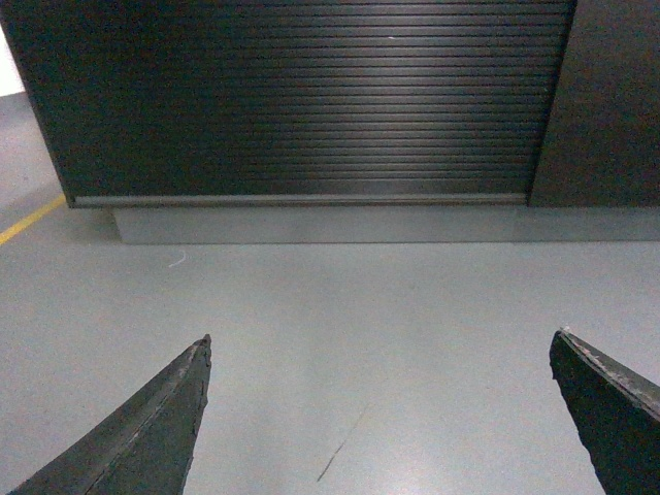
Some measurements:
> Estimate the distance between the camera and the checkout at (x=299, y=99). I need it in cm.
104.8 centimetres.
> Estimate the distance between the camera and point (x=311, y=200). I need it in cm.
118.7 centimetres.
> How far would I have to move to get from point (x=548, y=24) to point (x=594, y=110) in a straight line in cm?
24.6 centimetres.
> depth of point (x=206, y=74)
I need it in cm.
102.0 centimetres.
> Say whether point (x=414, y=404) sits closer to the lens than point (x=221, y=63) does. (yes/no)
Yes.
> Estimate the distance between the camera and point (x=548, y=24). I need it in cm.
94.8 centimetres.
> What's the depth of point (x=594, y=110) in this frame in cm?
102.8 centimetres.
